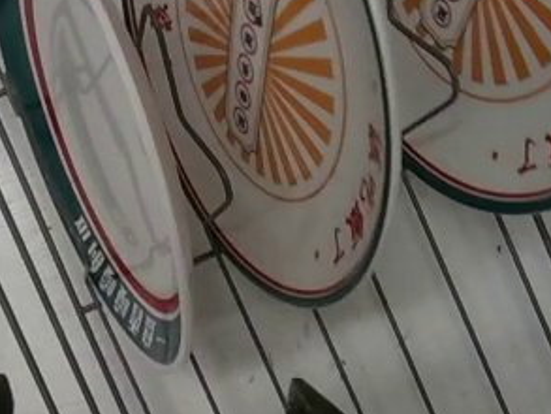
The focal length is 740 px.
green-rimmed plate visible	yes
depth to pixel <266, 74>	278 mm
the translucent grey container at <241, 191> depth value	translucent grey container not visible
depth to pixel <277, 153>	292 mm
